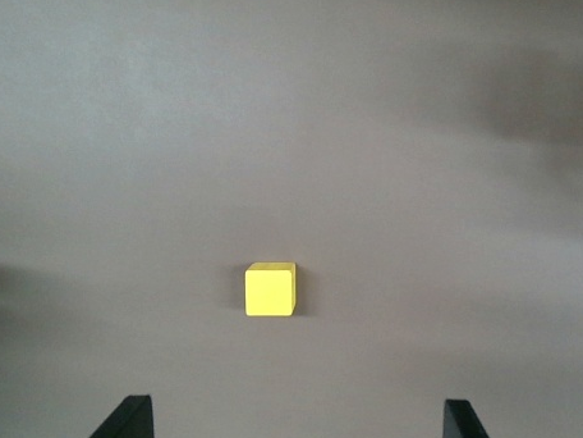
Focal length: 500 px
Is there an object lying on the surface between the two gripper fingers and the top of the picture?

Yes, there is.

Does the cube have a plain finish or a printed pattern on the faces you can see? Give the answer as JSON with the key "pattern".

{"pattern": "plain"}

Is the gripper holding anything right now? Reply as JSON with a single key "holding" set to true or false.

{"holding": false}

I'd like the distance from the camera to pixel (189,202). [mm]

579

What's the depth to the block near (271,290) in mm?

527

